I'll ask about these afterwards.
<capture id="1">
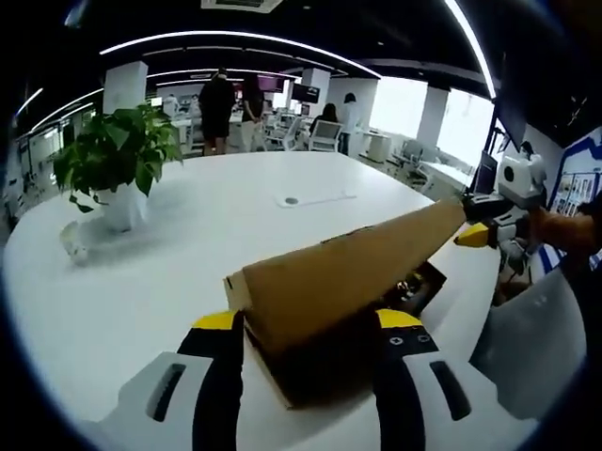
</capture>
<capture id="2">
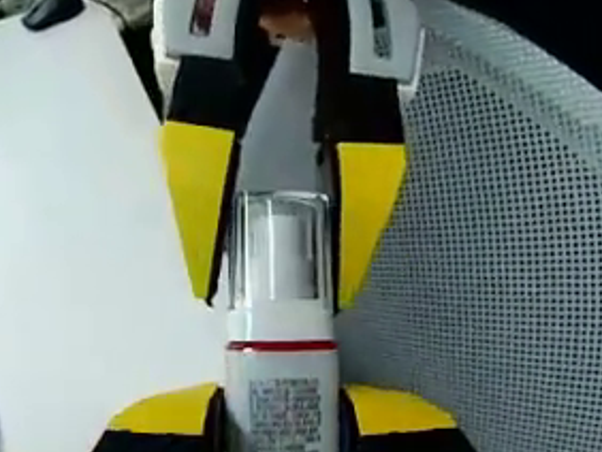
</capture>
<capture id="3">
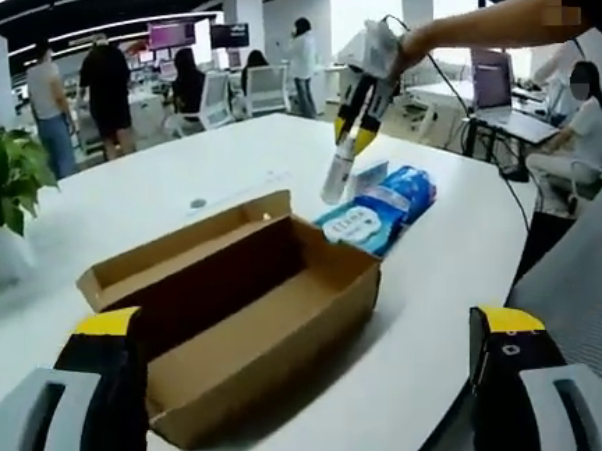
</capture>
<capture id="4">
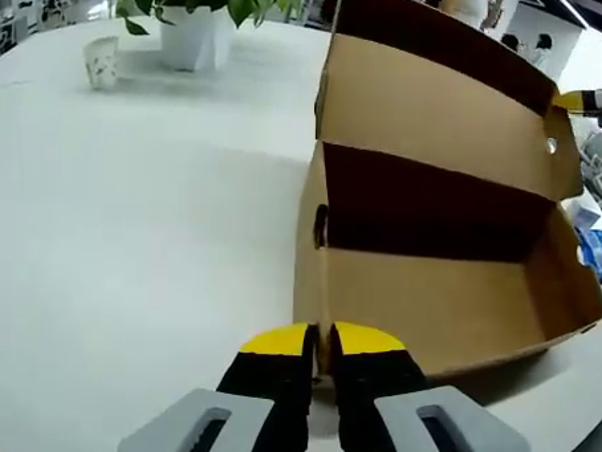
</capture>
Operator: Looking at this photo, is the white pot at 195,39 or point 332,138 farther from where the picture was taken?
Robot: The white pot at 195,39 is deeper.
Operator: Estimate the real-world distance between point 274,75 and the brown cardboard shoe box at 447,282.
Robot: Straight line: 0.45 metres.
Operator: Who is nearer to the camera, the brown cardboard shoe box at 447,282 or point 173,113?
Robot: The brown cardboard shoe box at 447,282, by the look of it.
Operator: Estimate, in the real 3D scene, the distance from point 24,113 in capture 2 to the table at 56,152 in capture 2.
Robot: The distance is about 0.09 metres.
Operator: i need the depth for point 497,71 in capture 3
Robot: 0.81 metres.
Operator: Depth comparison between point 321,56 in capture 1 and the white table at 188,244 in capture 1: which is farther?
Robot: Point 321,56 in capture 1 is farther.
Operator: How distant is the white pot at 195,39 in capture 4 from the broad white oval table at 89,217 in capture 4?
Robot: Straight line: 0.35 metres.
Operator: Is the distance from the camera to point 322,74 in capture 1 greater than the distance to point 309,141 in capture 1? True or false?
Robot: true
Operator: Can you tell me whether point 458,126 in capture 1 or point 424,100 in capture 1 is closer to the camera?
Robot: That would be point 458,126 in capture 1.
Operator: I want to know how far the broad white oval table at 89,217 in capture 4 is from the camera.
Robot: It's 0.22 metres away.
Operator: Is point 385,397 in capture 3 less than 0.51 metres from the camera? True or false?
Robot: true
